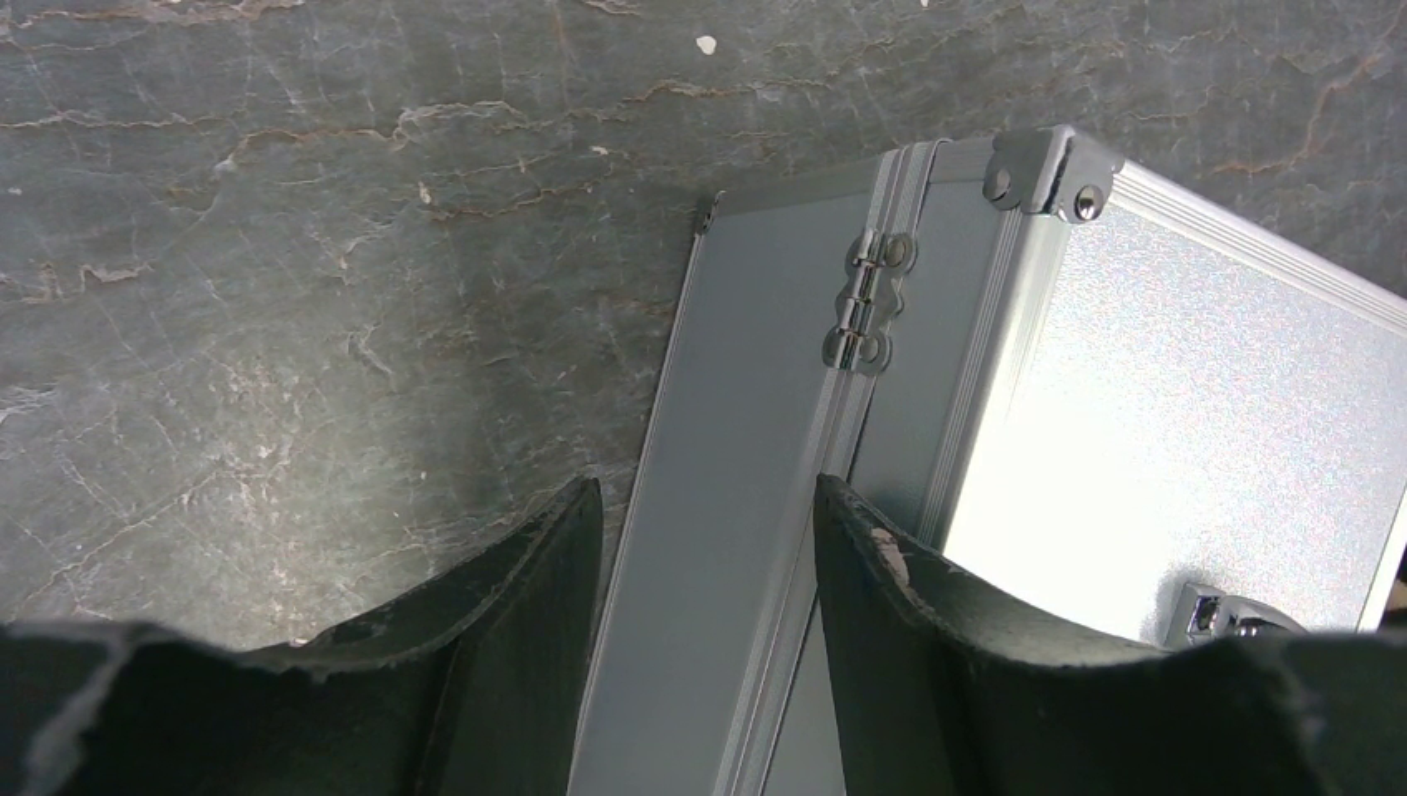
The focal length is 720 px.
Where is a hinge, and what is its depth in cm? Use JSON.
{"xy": [881, 252], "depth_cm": 15.4}
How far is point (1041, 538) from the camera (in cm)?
13.6
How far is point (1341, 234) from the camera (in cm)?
42.3
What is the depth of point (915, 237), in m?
0.15
